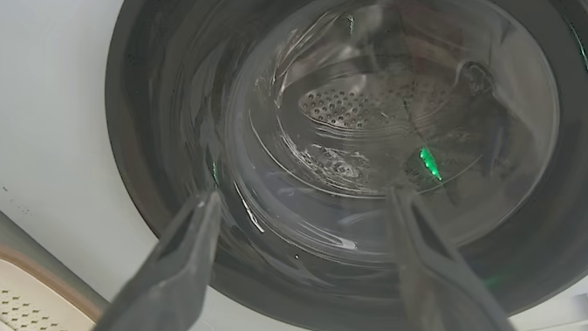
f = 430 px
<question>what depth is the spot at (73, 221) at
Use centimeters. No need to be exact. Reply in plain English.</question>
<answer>52 centimetres or so.</answer>
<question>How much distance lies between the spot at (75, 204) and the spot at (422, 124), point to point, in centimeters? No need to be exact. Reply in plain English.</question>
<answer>It's about 40 centimetres.</answer>
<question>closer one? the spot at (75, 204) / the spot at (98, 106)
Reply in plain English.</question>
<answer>The spot at (98, 106) is nearer the lens.</answer>
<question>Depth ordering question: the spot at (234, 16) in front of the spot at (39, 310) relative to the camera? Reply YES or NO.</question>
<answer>YES</answer>
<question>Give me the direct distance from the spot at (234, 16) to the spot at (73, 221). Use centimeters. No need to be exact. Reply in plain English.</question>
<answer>It's about 34 centimetres.</answer>
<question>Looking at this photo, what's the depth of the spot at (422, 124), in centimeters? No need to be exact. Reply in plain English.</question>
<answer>43 centimetres, roughly.</answer>
